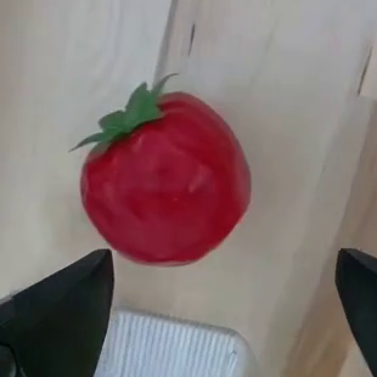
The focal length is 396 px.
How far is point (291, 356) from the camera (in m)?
0.209
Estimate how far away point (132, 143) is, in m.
0.133
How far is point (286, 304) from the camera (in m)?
0.203
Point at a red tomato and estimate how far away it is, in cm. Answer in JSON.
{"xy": [163, 179], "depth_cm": 13.2}
